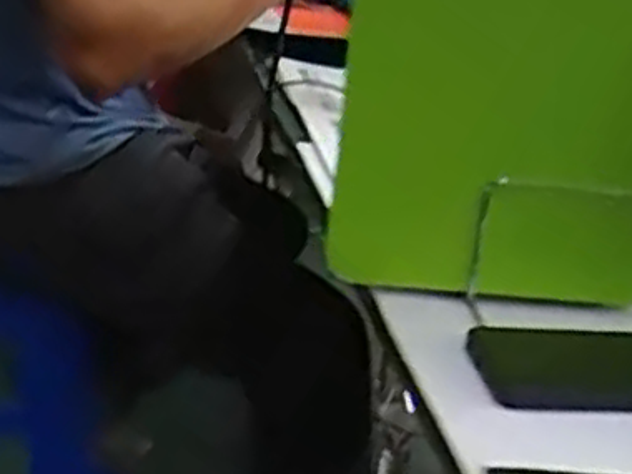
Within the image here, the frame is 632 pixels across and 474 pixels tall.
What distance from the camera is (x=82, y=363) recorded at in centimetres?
137.3

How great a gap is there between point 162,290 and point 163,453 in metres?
0.219

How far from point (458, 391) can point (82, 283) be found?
0.922 metres

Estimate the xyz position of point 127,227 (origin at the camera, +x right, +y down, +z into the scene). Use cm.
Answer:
(-23.8, -1.3, 134.2)

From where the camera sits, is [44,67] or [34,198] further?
[34,198]

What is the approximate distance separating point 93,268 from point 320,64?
394mm

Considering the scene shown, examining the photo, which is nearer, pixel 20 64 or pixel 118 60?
pixel 118 60

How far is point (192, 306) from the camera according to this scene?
136.5 centimetres

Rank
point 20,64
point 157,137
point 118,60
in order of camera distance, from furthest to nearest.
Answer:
point 157,137, point 20,64, point 118,60

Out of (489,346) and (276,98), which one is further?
(276,98)

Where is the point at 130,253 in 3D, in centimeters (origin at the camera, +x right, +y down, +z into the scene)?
(-23.5, 2.1, 135.0)

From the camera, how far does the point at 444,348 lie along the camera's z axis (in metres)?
0.558

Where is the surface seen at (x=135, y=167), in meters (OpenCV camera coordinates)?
(-0.223, -0.087, 1.314)

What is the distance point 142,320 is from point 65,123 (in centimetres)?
32.1

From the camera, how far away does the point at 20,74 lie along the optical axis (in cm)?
113.9

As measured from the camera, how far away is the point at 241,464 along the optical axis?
4.646ft

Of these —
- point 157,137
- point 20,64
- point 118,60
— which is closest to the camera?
point 118,60

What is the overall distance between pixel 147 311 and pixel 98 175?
187 mm

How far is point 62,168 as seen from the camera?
1187 mm

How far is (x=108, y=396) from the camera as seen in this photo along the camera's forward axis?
1.382 metres

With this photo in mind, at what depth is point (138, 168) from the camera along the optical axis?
1316 millimetres

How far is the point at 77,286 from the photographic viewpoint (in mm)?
1357

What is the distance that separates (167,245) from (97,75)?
35.1 centimetres
